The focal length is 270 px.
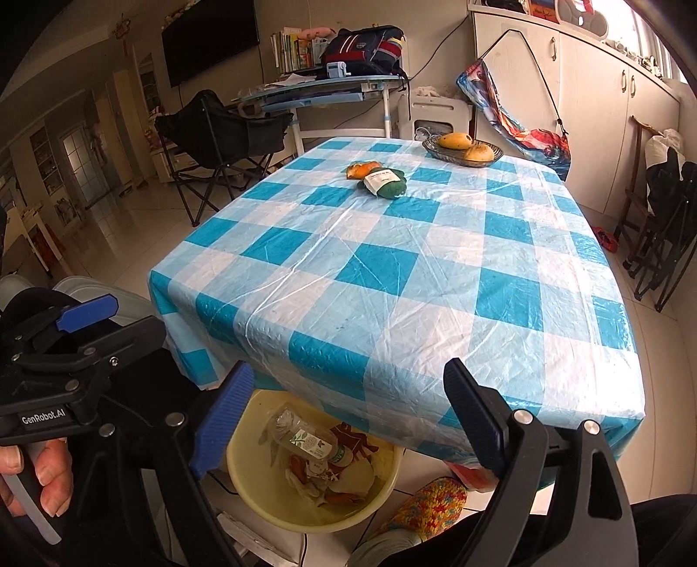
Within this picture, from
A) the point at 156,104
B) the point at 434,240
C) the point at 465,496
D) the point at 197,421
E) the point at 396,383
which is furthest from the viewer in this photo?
the point at 156,104

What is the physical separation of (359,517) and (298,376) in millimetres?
180

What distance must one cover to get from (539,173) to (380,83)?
2.977ft

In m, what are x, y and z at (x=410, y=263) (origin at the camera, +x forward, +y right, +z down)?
(0.219, 0.051, -0.024)

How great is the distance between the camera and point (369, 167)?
1.123ft

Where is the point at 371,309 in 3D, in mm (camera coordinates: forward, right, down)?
(186, 16, 12)

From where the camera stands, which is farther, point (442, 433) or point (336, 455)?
point (336, 455)

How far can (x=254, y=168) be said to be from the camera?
1.437m

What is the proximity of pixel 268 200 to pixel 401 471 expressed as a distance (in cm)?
54.6

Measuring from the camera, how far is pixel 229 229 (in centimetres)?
29.7

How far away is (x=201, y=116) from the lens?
0.753m

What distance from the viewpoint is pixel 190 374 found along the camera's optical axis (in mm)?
311

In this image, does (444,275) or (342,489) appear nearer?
(444,275)

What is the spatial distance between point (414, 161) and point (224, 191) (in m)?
1.529

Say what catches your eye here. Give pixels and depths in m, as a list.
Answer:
- round yellow plastic basin (244,471): 0.271 m
- blue-and-white checked plastic cloth (392,270): 0.214 m
- white label (375,181): 0.301 m
- green-and-white label (305,438): 0.339 m
- crocheted multicoloured slipper (429,506): 0.328 m

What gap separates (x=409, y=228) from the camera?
258 millimetres

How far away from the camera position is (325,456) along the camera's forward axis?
36.0cm

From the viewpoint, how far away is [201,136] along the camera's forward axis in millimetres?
846
